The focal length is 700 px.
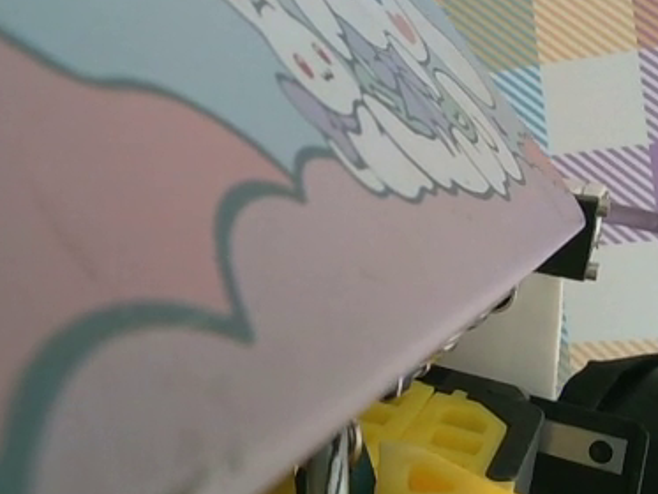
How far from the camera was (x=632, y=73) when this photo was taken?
2.061 ft

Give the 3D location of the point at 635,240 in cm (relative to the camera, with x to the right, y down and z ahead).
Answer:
(27.7, -0.6, 62.3)

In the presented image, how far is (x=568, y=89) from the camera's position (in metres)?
0.644

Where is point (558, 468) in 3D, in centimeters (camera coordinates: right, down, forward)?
(6.3, 6.0, 18.9)

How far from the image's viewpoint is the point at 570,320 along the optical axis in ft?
2.088

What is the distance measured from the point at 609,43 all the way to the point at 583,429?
540 millimetres

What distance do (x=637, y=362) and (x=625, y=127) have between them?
0.432 m

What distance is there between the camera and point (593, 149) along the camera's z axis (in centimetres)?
63.6

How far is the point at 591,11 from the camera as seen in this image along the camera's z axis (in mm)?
640

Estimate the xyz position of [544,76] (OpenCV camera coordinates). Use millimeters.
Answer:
(204, -161, 651)

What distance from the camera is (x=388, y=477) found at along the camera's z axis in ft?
0.268

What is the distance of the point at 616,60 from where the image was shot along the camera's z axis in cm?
63.2

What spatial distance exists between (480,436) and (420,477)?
0.079 m

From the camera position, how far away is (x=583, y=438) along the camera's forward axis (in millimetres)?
189

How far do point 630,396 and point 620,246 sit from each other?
41.7 cm

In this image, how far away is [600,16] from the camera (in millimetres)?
637
